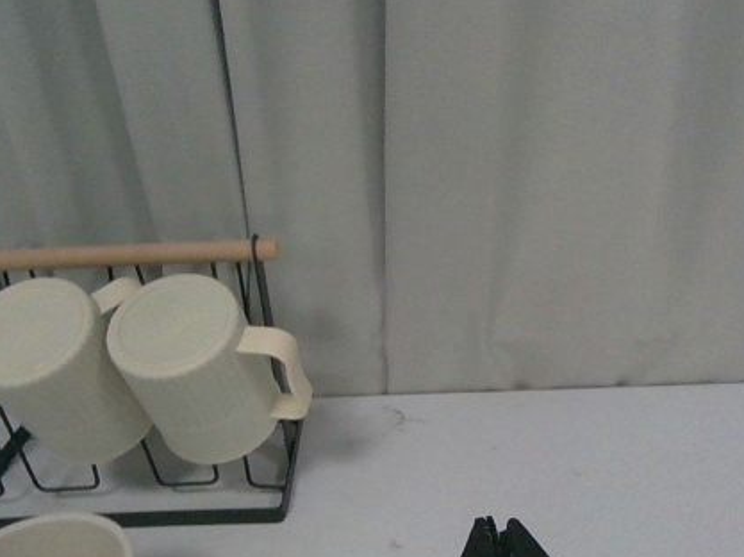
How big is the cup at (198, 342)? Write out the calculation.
Physical span ≈ 11.5 cm
Opposite edges: (157, 281), (263, 440)
Span in the image = sqrt((263 - 157)^2 + (440 - 281)^2) = 191 px
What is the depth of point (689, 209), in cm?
49.7
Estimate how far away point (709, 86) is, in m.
0.447
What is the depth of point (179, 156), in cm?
46.0
